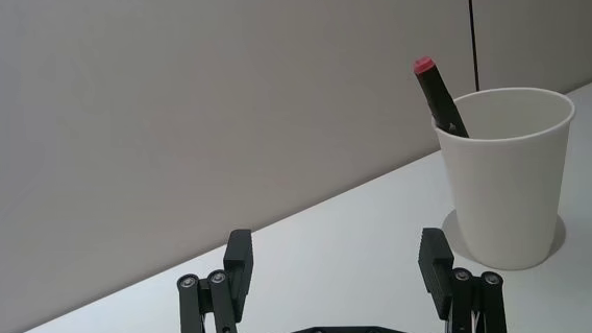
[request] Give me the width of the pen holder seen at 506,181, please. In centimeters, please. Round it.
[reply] 7 centimeters
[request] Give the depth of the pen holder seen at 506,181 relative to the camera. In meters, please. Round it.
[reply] 0.25 meters
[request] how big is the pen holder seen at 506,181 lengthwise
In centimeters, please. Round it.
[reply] 13 centimeters
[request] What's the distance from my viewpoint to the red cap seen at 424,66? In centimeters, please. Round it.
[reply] 25 centimeters
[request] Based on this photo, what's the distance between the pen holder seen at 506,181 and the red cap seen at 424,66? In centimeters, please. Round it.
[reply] 9 centimeters
